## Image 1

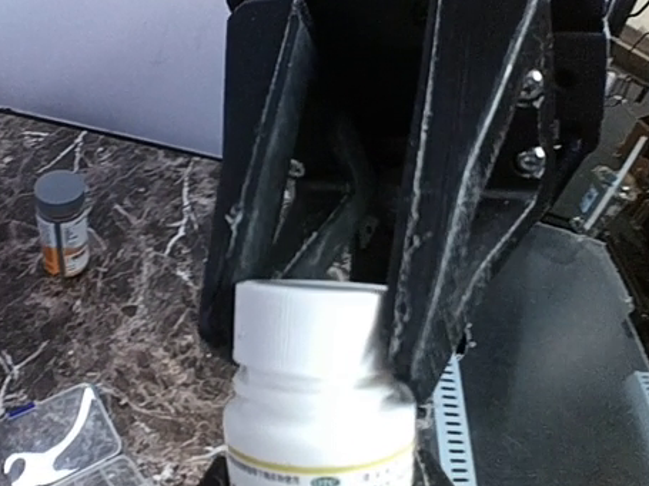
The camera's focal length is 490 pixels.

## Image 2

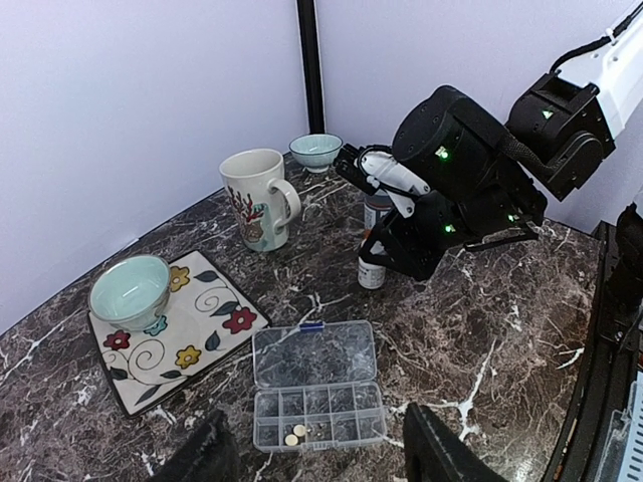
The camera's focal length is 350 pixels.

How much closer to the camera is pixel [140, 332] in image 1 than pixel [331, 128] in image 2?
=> 44.3 centimetres
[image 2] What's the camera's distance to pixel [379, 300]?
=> ~43.6 centimetres
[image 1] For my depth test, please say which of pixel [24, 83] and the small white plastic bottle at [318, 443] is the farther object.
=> pixel [24, 83]
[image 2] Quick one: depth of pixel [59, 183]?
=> ~46.9 centimetres
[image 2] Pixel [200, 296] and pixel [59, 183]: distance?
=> ~32.5 centimetres
